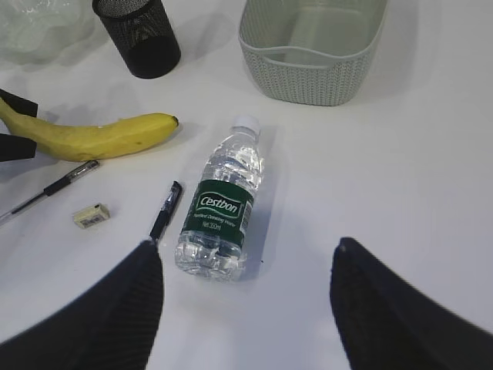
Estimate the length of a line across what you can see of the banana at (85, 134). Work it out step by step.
True size: about 17.5 cm
Edges: (7, 127), (162, 141)
Apparent size = sqrt((162 - 7)^2 + (141 - 127)^2) = 156 px
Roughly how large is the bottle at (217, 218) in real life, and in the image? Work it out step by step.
True size: about 17.2 cm
Edges: (205, 277), (238, 117)
Apparent size = sqrt((238 - 205)^2 + (277 - 117)^2) = 163 px
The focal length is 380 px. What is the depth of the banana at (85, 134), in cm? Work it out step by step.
Distance = focal length * true size / apparent size = 380 * 17.5 / 156 = 42.6 cm
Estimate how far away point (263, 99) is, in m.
0.482
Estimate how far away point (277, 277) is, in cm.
36.4
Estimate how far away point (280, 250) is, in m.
0.377
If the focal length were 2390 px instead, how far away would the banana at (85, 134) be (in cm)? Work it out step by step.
Distance = focal length * true size / apparent size = 2390 * 17.5 / 156 = 268.1 cm
